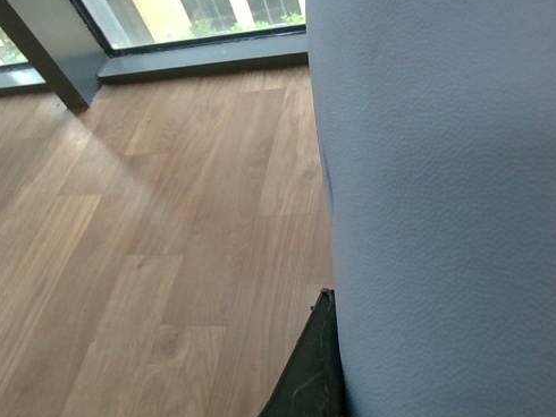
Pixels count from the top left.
Depth check: is pixel (237, 116) in front of pixel (440, 31) from the camera's point of view? -> no
Who's farther from the camera here, pixel (525, 299) or pixel (178, 238)? -> pixel (178, 238)
Camera distance of pixel (47, 397)? Use cm. A rough figure will do. -> 67 cm
